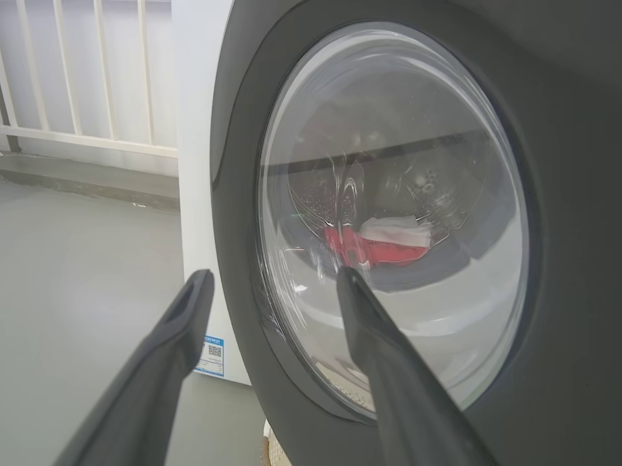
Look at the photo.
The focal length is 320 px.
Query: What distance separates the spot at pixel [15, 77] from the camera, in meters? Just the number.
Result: 0.948
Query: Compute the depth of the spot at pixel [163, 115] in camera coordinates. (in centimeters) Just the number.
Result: 100.8
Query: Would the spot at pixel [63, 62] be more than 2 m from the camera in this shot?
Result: No
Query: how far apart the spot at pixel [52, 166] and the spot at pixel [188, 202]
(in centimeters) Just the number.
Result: 111.1
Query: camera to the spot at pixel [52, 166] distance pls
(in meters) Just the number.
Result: 1.121
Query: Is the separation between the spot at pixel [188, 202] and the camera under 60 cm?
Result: Yes
